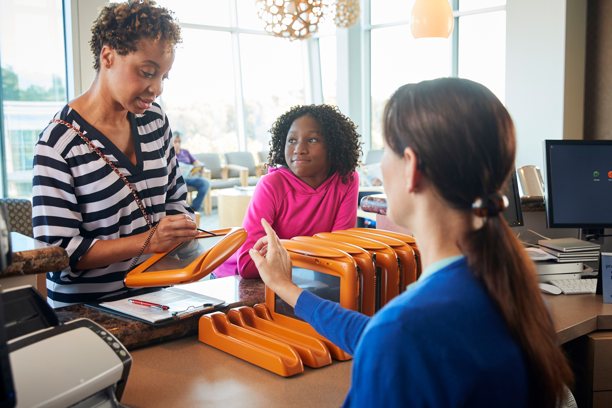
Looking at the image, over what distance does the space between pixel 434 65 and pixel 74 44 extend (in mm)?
6090

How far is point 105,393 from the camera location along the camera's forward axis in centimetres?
98

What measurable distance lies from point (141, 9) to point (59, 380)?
1118 mm

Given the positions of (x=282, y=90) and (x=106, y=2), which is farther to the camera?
(x=282, y=90)

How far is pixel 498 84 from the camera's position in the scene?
7751mm

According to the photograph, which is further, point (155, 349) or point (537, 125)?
point (537, 125)

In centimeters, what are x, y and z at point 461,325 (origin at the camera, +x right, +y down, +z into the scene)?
(20, 15, 67)

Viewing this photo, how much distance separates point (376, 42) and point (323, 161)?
291 inches

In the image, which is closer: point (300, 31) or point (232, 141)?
point (300, 31)

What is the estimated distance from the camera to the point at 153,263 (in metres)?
1.40

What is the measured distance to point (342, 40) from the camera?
902 centimetres

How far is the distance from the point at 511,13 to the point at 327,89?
4.34 m

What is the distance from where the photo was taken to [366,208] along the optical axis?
72.8 inches

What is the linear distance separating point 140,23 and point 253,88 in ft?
25.5

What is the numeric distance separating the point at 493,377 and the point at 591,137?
616 cm

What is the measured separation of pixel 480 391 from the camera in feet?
2.19

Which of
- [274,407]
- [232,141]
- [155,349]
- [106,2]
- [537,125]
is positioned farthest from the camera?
[232,141]

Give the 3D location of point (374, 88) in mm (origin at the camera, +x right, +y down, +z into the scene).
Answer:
(1208, -2046, 9242)

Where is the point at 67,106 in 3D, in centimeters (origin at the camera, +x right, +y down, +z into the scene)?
(-72, -30, 159)

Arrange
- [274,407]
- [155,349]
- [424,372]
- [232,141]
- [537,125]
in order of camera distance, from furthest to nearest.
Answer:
[232,141] > [537,125] > [155,349] > [274,407] > [424,372]

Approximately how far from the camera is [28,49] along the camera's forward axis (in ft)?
12.8

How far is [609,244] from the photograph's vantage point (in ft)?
7.62

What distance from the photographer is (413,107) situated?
0.75 m
